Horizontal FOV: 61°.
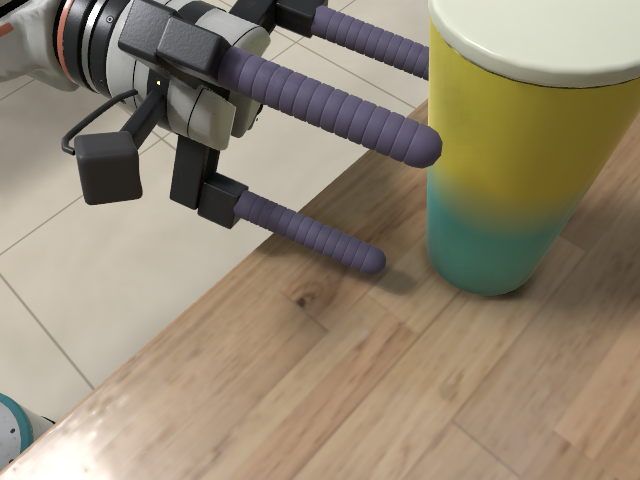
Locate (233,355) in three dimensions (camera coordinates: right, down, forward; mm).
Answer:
(-51, 68, 322)

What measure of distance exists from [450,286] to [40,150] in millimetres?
1729

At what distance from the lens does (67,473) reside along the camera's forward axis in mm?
293

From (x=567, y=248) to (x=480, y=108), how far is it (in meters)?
0.178

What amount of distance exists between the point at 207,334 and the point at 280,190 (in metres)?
1.249

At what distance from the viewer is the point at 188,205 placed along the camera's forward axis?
0.326 m

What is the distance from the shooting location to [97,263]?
1476mm

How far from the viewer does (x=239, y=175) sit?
5.274ft

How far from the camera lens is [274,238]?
36.6 cm

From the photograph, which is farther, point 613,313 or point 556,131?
point 613,313

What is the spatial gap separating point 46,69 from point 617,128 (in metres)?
0.280

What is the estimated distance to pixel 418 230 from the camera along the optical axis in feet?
1.182

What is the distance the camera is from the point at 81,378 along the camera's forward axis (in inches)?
51.03

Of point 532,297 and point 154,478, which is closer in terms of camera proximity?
point 154,478

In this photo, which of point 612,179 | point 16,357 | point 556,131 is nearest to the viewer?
point 556,131

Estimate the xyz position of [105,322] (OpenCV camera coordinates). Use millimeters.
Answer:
(-539, 207, 1374)

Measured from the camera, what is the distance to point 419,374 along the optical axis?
12.08 inches

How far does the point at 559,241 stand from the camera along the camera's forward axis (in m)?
0.347

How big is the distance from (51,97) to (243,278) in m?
1.827

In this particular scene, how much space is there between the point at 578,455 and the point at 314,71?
1.705 metres

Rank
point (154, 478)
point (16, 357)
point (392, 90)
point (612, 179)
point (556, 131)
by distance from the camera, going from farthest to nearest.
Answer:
point (392, 90)
point (16, 357)
point (612, 179)
point (154, 478)
point (556, 131)

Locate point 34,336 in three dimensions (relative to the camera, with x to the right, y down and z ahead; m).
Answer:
(-0.715, 0.242, 1.369)

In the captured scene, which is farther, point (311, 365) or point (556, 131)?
point (311, 365)
